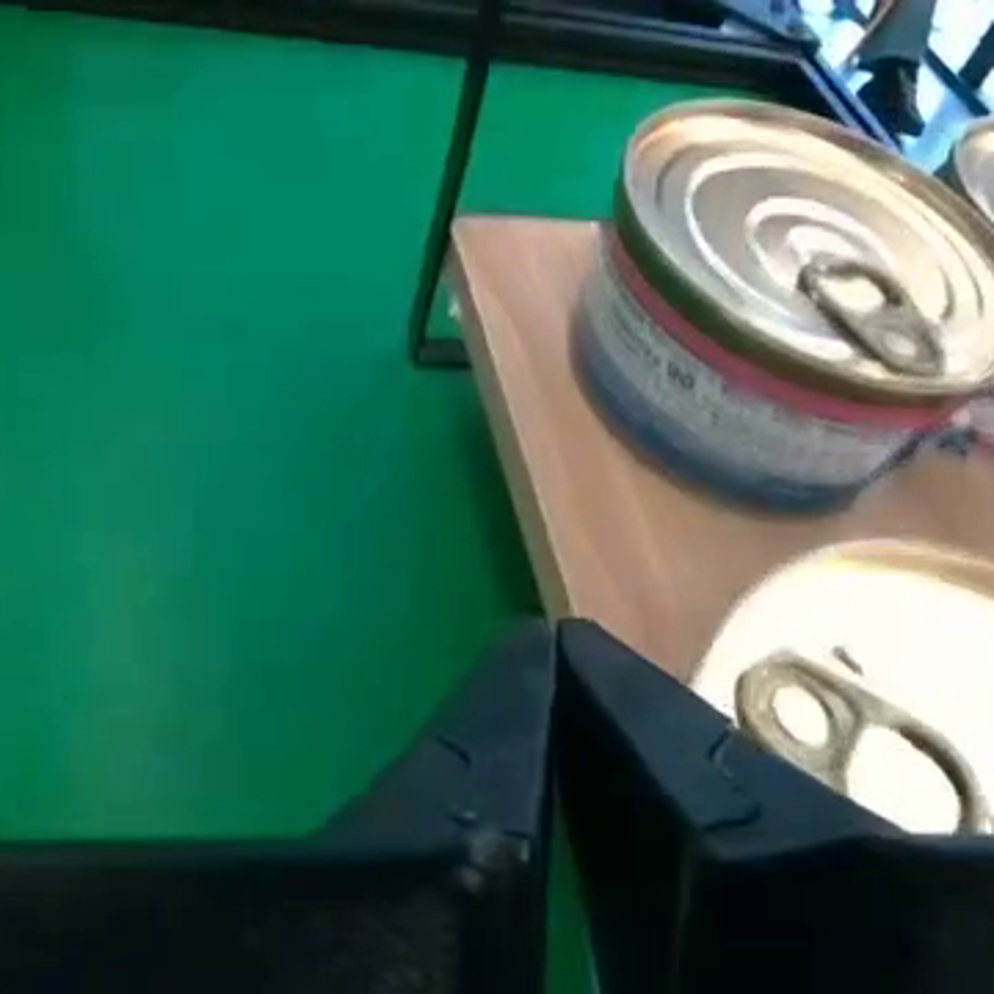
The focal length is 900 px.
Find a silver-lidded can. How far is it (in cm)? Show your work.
Pixel: (804, 316)
Edges: (610, 227), (963, 403)
Apparent size = √((963 - 610)² + (403 - 227)²) = 394 px
True size ≈ 7.1 cm
Depth = focal length × true size / apparent size = 900 × 7.1 / 394 = 16.2 cm
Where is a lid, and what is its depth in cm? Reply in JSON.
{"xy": [824, 258], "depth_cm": 17.2}
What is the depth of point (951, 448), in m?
0.207
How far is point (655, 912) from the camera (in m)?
0.066
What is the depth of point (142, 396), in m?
0.224
